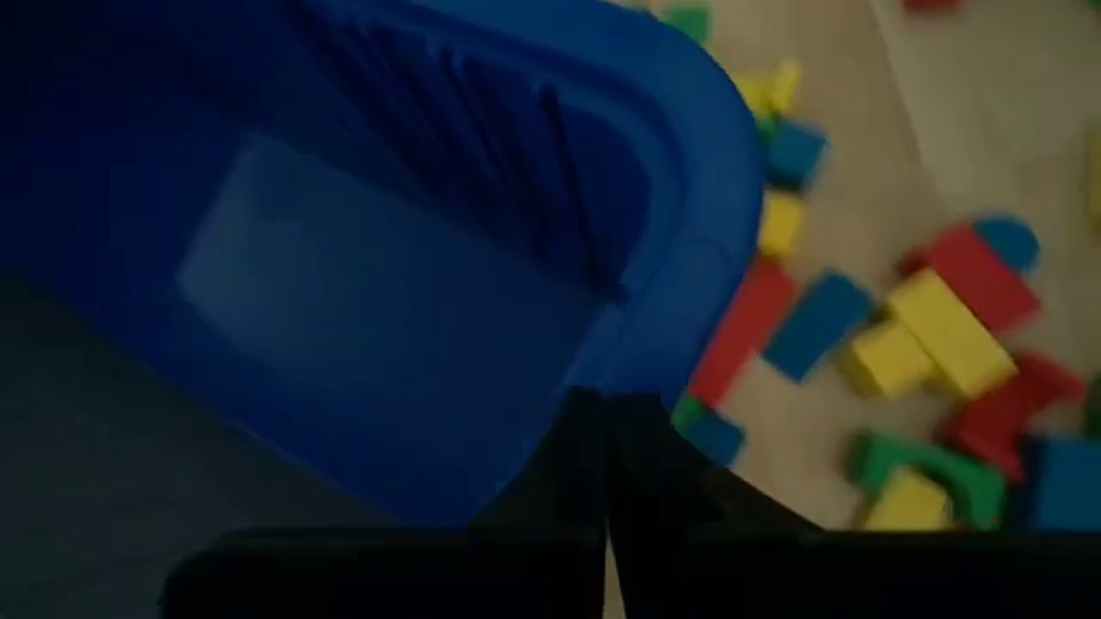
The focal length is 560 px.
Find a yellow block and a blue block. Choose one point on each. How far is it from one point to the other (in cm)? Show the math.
Yellow block: at (972, 360), depth ≈ 29.1 cm
Blue block: at (835, 306), depth ≈ 32.8 cm
Difference in the image plane ≈ 6.2 cm
Depth difference = 32.8 - 29.1 = 3.7 cm
Total distance = √(difference in the image plane² + depth difference²) = √(6.2² + 3.7²) = 7.2 cm
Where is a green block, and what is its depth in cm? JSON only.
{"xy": [972, 482], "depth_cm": 28.5}
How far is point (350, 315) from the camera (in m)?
0.307
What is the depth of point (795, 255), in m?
0.346
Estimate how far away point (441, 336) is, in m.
0.300
